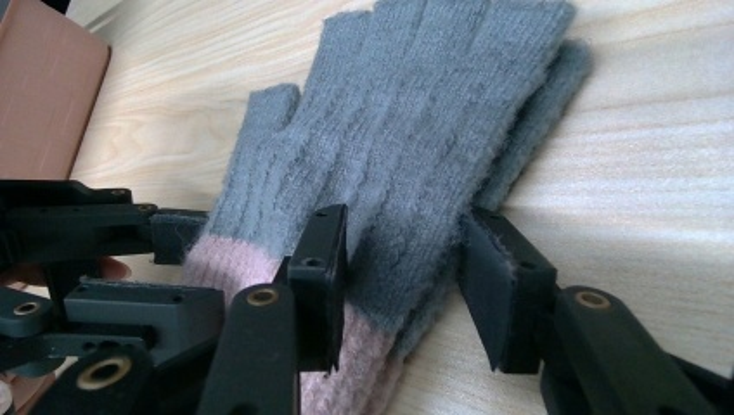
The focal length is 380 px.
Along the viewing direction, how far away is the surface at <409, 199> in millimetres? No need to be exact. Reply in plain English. Seen from the camera, the surface at <409, 199> lies at a depth of 110 mm.
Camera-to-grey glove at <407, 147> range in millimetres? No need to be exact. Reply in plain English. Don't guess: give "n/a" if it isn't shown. The grey glove at <407, 147> sits 114 mm from the camera.
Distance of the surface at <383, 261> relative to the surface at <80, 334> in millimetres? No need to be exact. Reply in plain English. Measured in 3D, the distance from the surface at <80, 334> to the surface at <383, 261> is 87 mm.
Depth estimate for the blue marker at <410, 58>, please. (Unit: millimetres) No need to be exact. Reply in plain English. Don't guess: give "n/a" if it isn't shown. n/a
